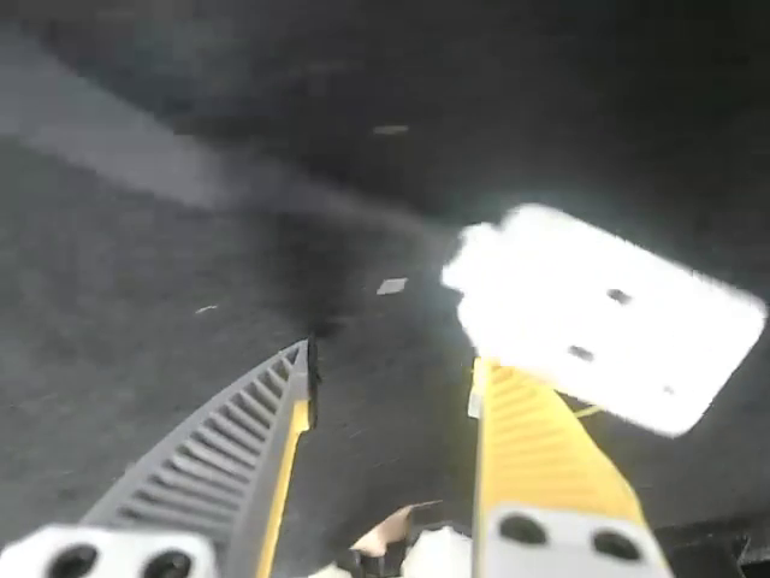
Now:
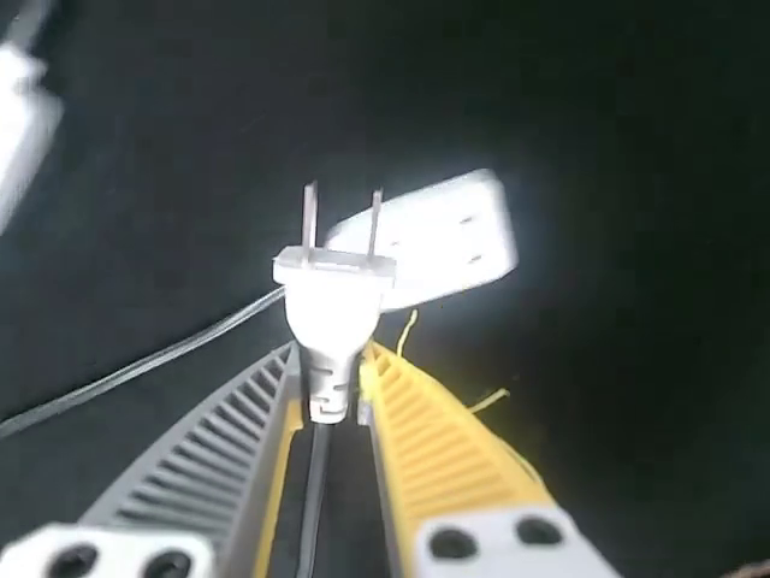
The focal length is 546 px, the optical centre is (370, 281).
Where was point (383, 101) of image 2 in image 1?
out of view
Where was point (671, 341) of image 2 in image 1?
out of view
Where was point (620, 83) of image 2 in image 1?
out of view
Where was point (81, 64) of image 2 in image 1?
out of view
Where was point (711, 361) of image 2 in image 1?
out of view
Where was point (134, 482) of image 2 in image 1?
on the gripper
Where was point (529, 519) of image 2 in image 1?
on the gripper
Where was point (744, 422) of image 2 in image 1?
out of view
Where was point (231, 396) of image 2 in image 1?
on the gripper
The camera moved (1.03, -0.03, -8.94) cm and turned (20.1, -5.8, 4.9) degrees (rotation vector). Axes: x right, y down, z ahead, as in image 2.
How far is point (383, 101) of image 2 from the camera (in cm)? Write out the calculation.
Same point in image 1: out of view, so can't triangulate
Estimated depth ≈ 17.2 cm
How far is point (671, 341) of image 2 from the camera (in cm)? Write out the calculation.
Same point in image 1: out of view, so can't triangulate
Estimated depth ≈ 19.4 cm
